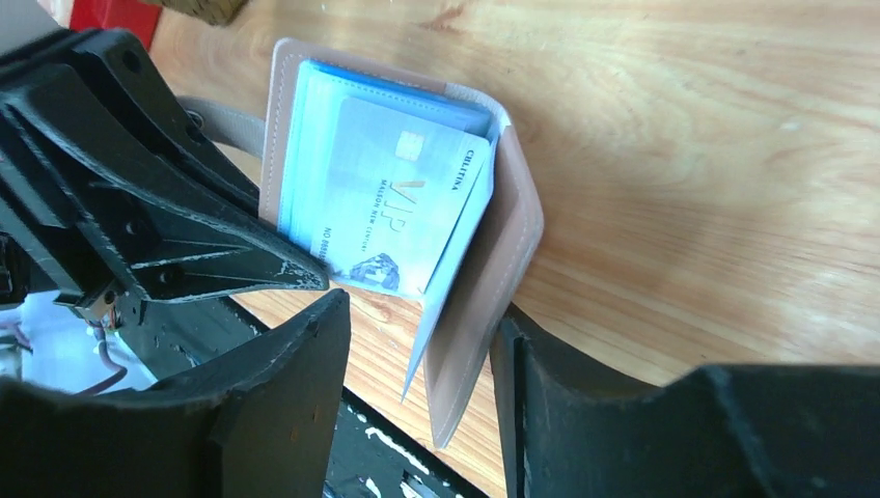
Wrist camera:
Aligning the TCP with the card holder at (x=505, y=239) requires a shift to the right.
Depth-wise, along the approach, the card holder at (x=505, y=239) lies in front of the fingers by 0.7 cm.
